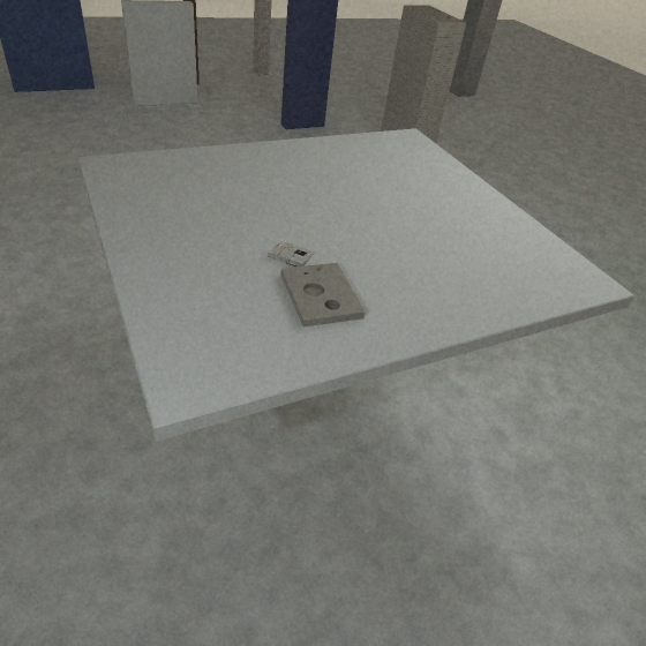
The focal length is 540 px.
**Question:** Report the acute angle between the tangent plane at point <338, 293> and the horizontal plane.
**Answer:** About 0 degrees

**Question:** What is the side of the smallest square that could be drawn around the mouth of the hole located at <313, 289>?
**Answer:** About 35 mm

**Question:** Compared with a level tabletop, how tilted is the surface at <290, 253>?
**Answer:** About 9 degrees

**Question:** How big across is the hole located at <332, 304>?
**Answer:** About 25 mm

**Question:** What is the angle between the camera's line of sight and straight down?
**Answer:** About 49 degrees

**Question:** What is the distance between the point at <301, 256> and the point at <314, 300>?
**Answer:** About 133 mm

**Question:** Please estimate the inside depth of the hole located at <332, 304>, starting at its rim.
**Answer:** About 13 mm

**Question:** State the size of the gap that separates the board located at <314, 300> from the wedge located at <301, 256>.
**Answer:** About 13 mm

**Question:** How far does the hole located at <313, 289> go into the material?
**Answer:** About 10 mm

